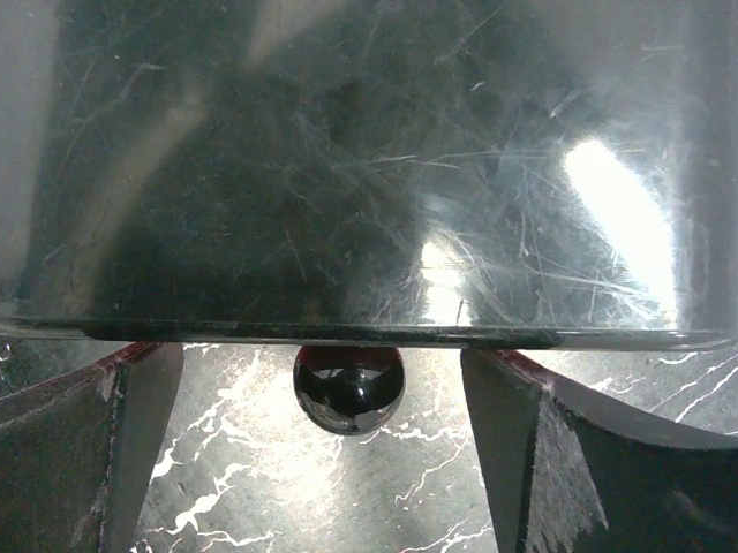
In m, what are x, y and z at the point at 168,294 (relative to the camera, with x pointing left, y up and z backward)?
(0.039, -0.004, -0.096)

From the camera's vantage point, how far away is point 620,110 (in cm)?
9.9

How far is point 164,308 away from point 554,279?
0.076 metres

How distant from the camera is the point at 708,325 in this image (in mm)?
102

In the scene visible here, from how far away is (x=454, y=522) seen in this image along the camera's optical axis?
291 millimetres

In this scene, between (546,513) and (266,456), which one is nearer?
(546,513)

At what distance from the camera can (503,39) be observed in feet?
0.319

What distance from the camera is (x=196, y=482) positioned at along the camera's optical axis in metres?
0.284

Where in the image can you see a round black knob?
(348,388)

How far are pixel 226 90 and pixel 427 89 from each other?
39 millimetres

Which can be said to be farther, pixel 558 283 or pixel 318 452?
pixel 318 452

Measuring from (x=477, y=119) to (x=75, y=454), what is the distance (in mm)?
98

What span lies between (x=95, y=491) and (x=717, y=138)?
5.56 inches

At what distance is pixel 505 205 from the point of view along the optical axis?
98 mm

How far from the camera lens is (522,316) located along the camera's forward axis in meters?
0.098

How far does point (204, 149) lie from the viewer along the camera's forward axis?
96 millimetres

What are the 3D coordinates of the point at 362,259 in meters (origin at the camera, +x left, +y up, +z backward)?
(0.001, 0.003, -0.097)
